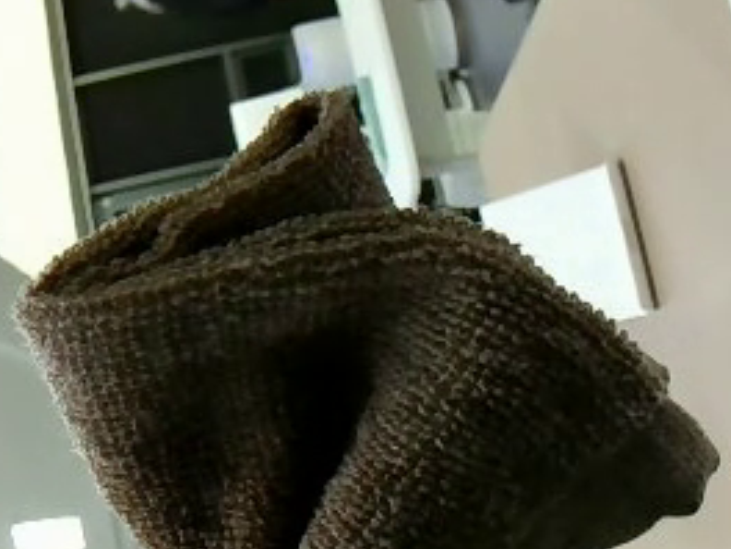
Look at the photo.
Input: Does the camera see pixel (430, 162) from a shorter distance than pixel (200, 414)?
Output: Nope
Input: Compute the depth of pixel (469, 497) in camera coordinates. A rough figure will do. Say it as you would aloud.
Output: Eleven centimetres
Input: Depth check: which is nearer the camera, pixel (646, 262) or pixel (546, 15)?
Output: Pixel (646, 262)
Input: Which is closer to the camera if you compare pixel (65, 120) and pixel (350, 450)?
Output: Pixel (350, 450)
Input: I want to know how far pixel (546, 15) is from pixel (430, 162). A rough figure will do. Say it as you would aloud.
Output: One hundred seventeen centimetres
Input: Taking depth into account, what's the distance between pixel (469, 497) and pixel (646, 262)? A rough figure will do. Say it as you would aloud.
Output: Sixty centimetres
